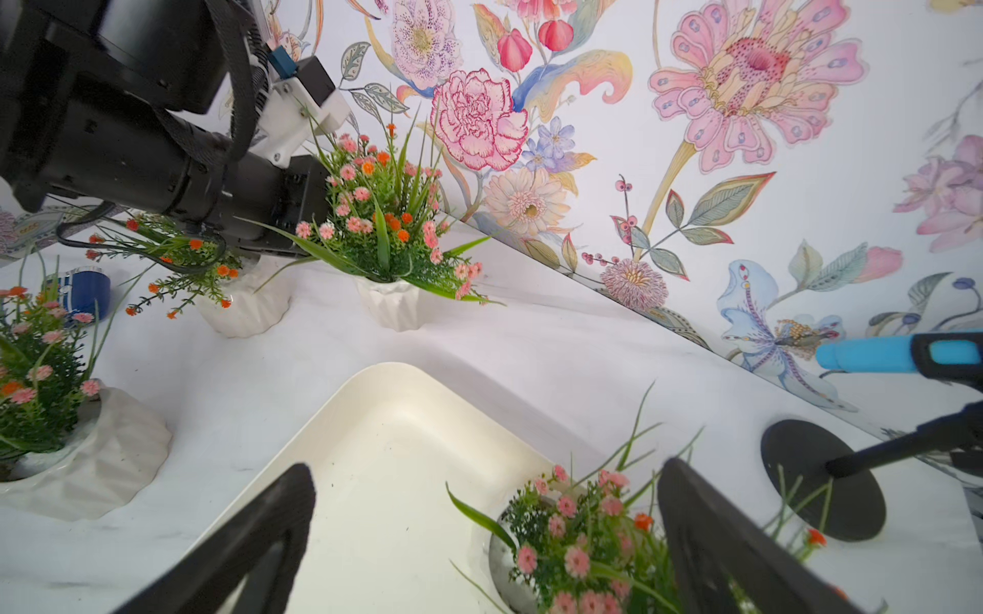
Query: How far would the fingers have to move in a straight line to touch the white plate at <397, 438> in mm? Digits only.
Result: 292
